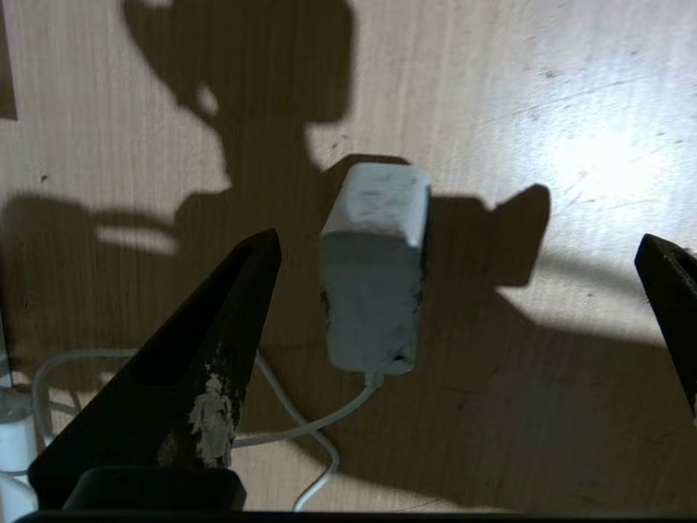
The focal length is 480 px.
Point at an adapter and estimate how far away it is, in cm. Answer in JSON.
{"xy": [375, 269], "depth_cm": 13.5}
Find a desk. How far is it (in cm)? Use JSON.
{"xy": [680, 108], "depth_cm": 17.4}
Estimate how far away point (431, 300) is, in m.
0.20
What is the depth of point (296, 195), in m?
0.19
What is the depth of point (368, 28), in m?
0.17
